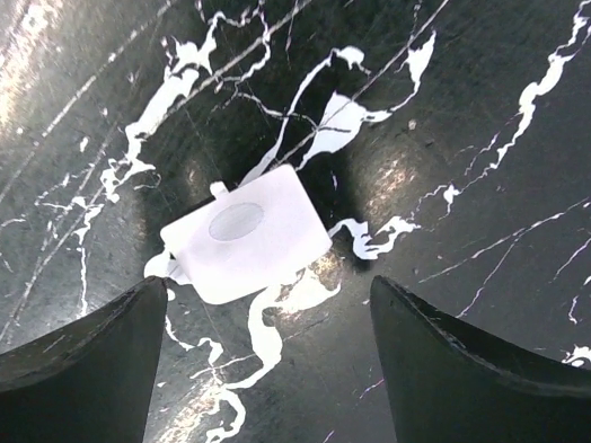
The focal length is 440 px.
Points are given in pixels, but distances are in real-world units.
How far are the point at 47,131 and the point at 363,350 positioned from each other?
0.448ft

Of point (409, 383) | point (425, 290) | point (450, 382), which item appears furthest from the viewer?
point (425, 290)

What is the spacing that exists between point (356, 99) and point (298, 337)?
91 mm

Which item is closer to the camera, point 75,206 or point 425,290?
point 75,206

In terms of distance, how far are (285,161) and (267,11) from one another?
1.71 inches

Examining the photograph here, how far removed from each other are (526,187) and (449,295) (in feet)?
0.154

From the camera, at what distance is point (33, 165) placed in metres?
0.134

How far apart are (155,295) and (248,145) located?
5.4 cm

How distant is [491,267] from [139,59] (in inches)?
5.44

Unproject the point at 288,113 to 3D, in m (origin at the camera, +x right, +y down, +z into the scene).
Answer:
(-0.002, -0.033, 0.134)

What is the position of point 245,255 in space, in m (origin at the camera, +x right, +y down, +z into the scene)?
(-0.018, 0.012, 0.153)

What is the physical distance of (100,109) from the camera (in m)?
0.129

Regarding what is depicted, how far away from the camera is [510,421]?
0.207 ft

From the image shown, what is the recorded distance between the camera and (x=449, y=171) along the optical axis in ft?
0.482

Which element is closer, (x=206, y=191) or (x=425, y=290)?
(x=206, y=191)

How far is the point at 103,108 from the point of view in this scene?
5.07 inches

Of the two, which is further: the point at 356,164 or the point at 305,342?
the point at 305,342

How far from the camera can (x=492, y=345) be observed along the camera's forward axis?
0.288ft

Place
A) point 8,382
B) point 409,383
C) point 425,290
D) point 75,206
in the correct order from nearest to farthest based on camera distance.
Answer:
point 8,382 < point 409,383 < point 75,206 < point 425,290

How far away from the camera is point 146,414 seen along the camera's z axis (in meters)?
0.122

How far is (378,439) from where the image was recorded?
19.9 cm

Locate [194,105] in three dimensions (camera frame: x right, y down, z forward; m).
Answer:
(-0.030, -0.035, 0.131)

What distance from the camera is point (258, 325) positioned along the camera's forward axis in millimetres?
166
